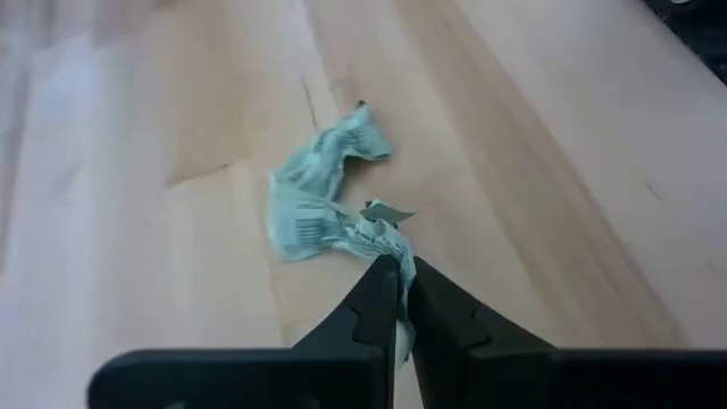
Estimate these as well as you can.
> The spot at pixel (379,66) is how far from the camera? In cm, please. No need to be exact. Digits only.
17
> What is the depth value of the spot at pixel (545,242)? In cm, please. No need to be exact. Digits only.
13
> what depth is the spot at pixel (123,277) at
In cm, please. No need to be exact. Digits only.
16
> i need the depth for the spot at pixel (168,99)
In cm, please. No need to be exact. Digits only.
19
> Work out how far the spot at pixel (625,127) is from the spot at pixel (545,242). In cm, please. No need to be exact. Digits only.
6
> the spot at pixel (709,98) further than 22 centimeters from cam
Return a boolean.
False
